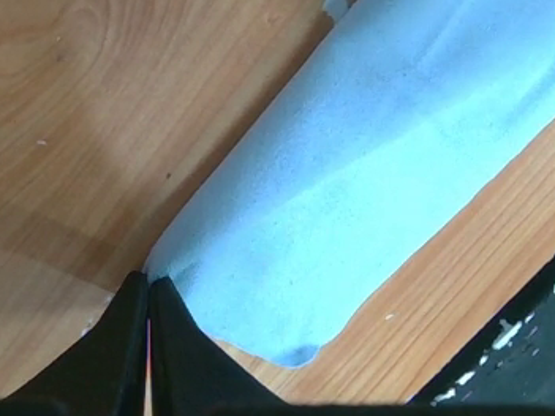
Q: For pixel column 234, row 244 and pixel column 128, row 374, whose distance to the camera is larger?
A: pixel column 234, row 244
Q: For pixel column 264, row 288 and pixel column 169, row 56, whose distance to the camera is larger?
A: pixel column 264, row 288
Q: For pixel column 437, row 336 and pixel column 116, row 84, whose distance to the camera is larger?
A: pixel column 437, row 336
